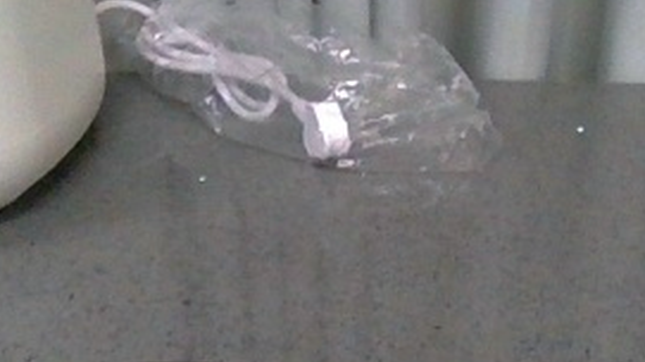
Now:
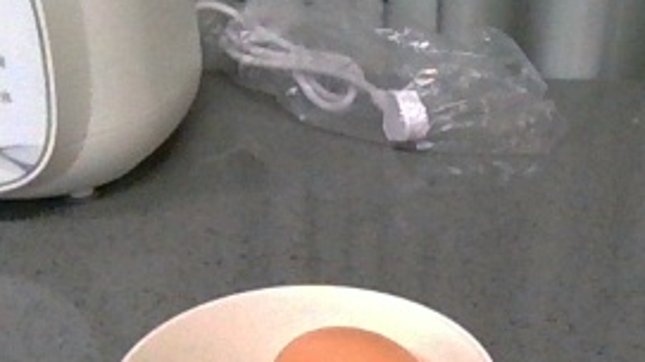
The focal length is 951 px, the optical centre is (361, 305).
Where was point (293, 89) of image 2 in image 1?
[210, 97]
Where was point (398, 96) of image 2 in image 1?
[317, 110]
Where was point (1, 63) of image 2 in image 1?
out of view
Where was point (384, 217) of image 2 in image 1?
[294, 251]
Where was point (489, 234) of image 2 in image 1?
[406, 271]
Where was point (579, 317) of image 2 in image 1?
out of view
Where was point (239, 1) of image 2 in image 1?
out of view
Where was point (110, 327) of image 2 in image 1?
out of view
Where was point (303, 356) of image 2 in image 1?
out of view
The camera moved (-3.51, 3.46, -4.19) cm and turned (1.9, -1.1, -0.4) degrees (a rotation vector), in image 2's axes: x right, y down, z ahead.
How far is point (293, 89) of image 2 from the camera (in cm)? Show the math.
In image 1: (210, 97)
Lens distortion: small
Corrected for the turn = (210, 97) rotated by (-1.9, 1.1, 0.4) degrees = (231, 129)
Disparity in x = 231 − 293 = -62 px
Pixels from centre = 231 − 361 = -130 px
Depth = (focal length × move right − pixels from centre × move ahead) ÷ disparity = (951 × (-3.51) − (-130) × (-4.19)) ÷ (-62) = (-3338.01 − 544.7) ÷ (-62) = -3882.71 ÷ (-62) = 62.6 cm
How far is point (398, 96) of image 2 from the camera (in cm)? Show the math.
In image 1: (317, 110)
Lens distortion: small
Corrected for the turn = (317, 110) rotated by (-1.9, 1.1, 0.4) degrees = (337, 143)
Disparity in x = 337 − 398 = -61 px
Pixels from centre = 337 − 361 = -24 px
Depth = (focal length × move right − pixels from centre × move ahead) ÷ disparity = (951 × (-3.51) − (-24) × (-4.19)) ÷ (-61) = (-3338.01 − 100.56) ÷ (-61) = -3438.57 ÷ (-61) = 56.4 cm
